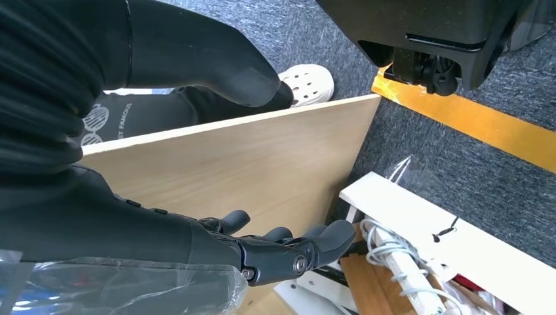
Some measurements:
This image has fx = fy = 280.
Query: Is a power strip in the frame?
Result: Yes
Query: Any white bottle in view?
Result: No
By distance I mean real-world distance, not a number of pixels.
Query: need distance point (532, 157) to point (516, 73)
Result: About 14.3 cm
